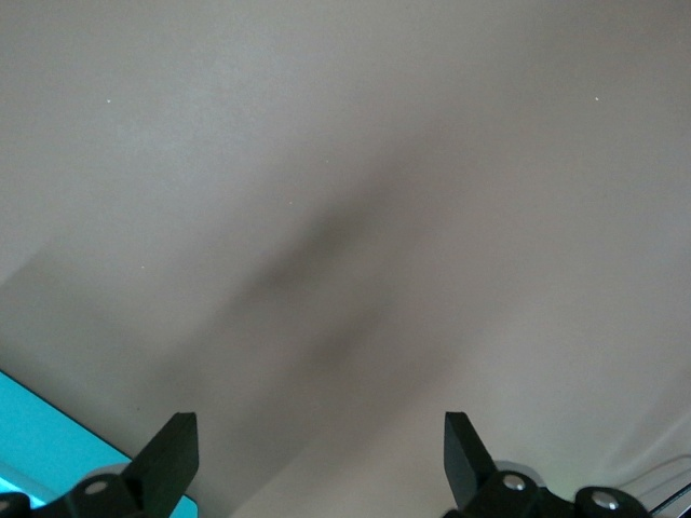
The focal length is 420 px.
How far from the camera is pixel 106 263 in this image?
381 mm

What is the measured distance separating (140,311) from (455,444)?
35.4 centimetres

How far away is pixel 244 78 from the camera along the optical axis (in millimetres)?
366

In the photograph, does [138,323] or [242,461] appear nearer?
[138,323]

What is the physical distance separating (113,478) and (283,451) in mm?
396

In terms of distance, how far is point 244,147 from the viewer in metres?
0.381

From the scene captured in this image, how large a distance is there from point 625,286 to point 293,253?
0.416 meters

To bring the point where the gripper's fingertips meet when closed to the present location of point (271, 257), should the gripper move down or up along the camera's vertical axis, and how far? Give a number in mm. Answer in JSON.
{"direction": "up", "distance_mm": 68}

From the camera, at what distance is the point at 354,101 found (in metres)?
0.392

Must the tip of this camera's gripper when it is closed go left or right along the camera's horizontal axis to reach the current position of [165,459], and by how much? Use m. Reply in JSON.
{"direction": "left", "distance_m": 0.044}

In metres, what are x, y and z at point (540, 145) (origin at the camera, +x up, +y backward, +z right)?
(0.127, -0.444, 0.204)

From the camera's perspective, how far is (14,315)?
14.78 inches

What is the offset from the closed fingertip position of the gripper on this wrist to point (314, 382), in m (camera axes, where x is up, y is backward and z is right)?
(-0.068, -0.294, -0.027)

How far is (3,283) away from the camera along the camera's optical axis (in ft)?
1.203

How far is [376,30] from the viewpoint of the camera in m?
0.380

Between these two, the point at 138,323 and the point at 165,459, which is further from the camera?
the point at 138,323

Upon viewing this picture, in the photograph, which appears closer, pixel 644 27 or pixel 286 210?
pixel 286 210

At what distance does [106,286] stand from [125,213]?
0.072m

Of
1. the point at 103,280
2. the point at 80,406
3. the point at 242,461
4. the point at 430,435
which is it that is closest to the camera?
the point at 103,280

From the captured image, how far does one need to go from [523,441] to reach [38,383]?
22.10 inches

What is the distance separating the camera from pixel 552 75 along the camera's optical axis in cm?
42.7

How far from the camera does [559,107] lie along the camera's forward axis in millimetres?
438

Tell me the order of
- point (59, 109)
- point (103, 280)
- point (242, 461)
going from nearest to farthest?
point (59, 109)
point (103, 280)
point (242, 461)

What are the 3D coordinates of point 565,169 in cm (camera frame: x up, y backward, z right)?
(10.3, -45.8, 23.8)

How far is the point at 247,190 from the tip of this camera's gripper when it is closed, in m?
0.275

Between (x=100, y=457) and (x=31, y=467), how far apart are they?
2.90 inches

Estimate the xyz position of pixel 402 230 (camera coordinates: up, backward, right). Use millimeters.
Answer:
(35, -435, 55)
